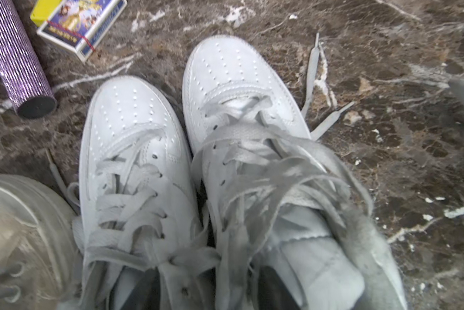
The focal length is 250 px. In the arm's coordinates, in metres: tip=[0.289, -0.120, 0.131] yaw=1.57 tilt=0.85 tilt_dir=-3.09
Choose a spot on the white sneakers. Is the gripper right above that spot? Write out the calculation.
White sneakers: pixel (202, 152)
Going straight down, the gripper lands at: (214, 260)
Gap right in the image ≈ -0.003 m
Gap up in the image ≈ 0.060 m
Image right, in the arm's axes = (cos(yaw), sin(yaw)) = (cos(1.57), sin(1.57)) = (0.001, 1.000)
Image up, in the arm's axes = (-sin(yaw), cos(yaw)) = (-1.000, 0.001)
Move = gap right × image right + gap up × image up = -0.003 × (0.001, 1.000) + 0.060 × (-1.000, 0.001) = (-0.060, -0.003) m
Goal = tip + move = (0.289, -0.120) + (-0.060, -0.003) = (0.229, -0.123) m
Length of the move = √((-0.060)² + (-0.003)²) = 0.060 m
Lined up (within 0.02 m)? 0.060 ≥ 0.02, so no
